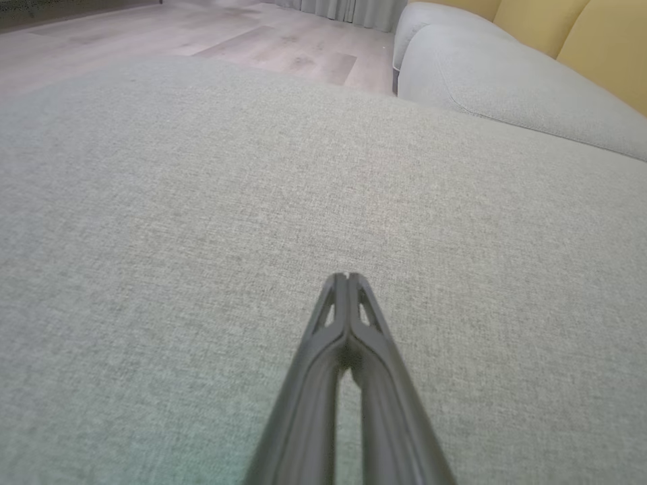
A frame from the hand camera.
1. Estimate depth: pixel (595, 42). (in inches) Roughly is fine.
42 inches
2. What depth does the camera see pixel (121, 27) at? (in inches) Roughly is fine.
69 inches
3. Which object has the greater depth, pixel (102, 440) or pixel (517, 368)?
Pixel (517, 368)
4. Pixel (98, 386) vs pixel (563, 306): is the first one nearer the camera? Return a boolean.
True
5. For this image, determine the depth of pixel (151, 273). (in inches) Roughly is fine.
6 inches
